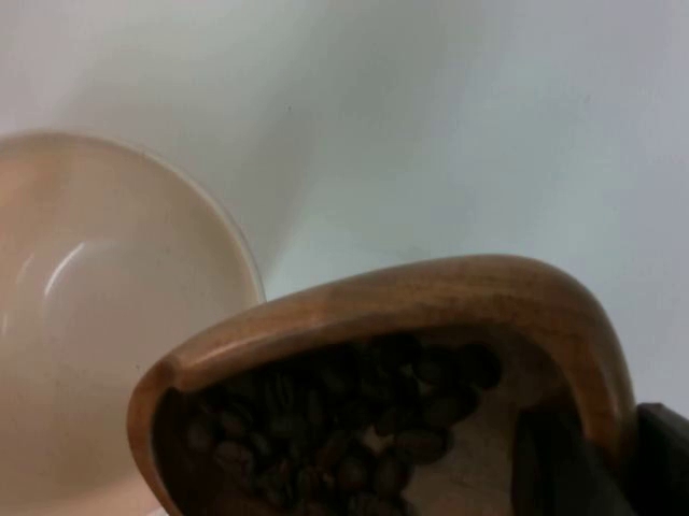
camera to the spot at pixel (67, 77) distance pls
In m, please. Estimated at 0.378 meters.
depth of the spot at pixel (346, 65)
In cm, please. It's roughly 39.6 centimeters from the lens.
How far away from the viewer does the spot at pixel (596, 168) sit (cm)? It's about 35.2 centimeters away.
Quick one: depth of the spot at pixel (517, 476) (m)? Its depth is about 0.117 meters.
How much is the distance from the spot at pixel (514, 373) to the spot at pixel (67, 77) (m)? Around 0.349 meters.
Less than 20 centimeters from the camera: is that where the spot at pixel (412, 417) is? yes
